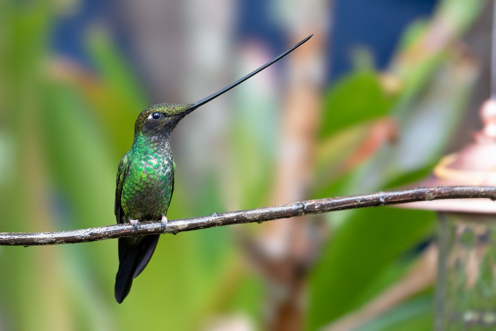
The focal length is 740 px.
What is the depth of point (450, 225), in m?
0.532
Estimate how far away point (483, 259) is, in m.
0.529
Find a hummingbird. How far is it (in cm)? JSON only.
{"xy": [152, 179], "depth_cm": 45.4}
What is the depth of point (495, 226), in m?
0.517
